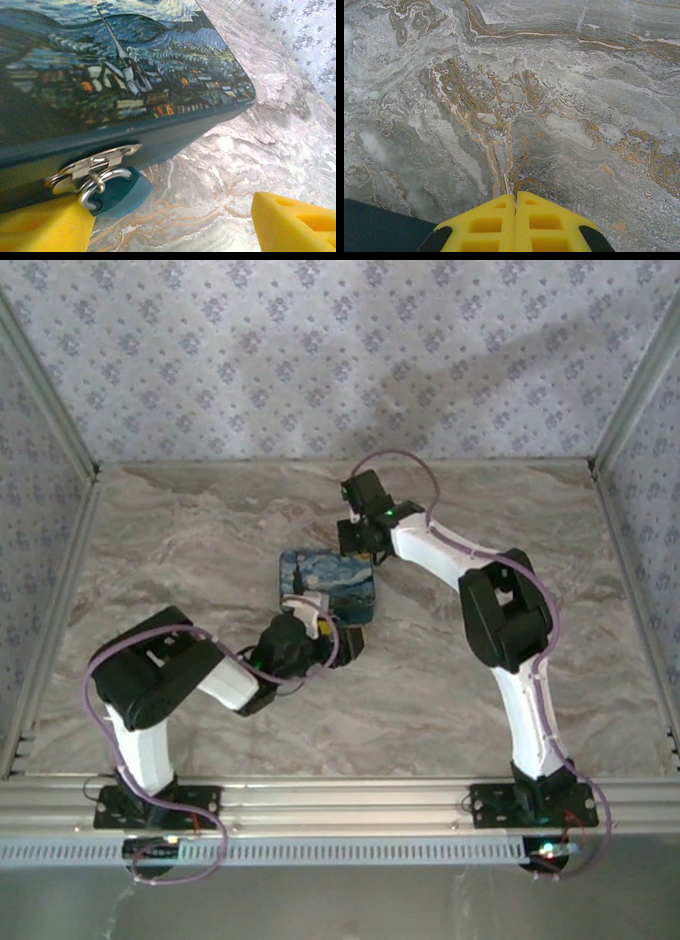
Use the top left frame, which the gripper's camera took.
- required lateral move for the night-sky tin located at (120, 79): left
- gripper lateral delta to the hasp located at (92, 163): left 2.5 centimetres
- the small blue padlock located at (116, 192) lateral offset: left 2.2 centimetres
